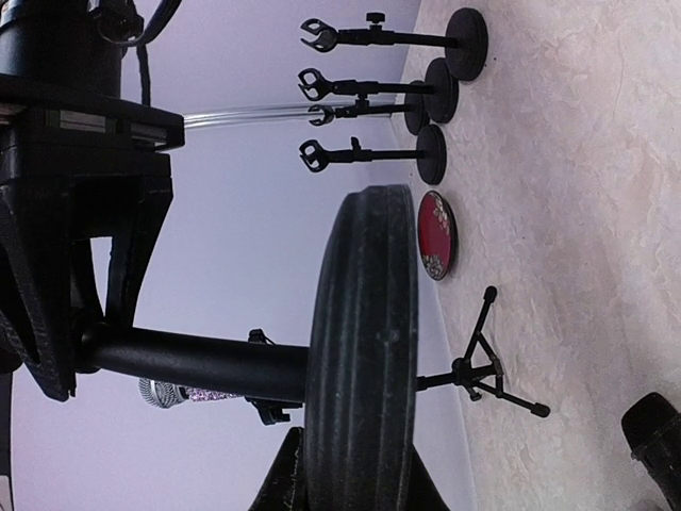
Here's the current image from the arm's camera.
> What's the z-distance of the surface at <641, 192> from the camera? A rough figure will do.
0.23 m.
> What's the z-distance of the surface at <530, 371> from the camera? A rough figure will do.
0.41 m.
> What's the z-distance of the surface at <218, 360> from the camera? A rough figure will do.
0.10 m.
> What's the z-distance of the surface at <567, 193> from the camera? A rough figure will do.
0.33 m.
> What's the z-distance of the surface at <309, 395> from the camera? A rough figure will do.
0.06 m.
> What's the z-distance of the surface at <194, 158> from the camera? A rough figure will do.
0.85 m.
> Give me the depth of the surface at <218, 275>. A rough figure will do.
0.73 m or so.
